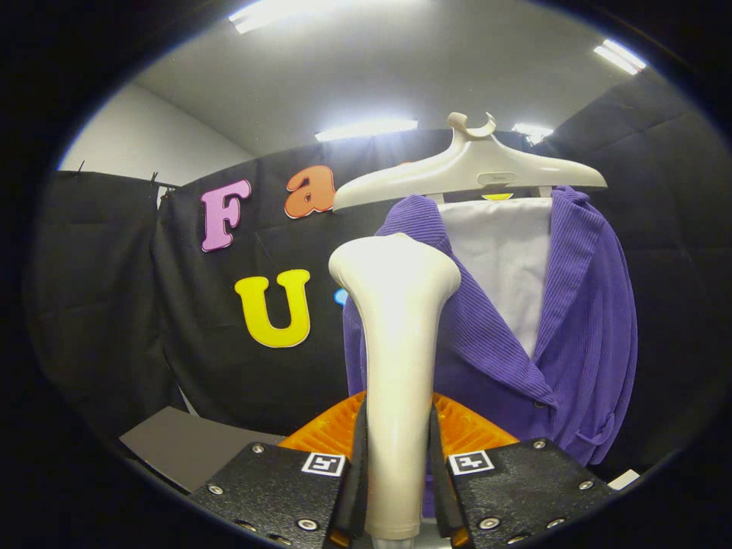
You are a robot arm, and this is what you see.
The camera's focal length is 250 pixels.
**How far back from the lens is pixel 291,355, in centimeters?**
82

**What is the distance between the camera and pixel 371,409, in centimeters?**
10

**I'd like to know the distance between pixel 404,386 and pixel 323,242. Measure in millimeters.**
782

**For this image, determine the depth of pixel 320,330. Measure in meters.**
0.82

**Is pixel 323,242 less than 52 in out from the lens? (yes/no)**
Yes.

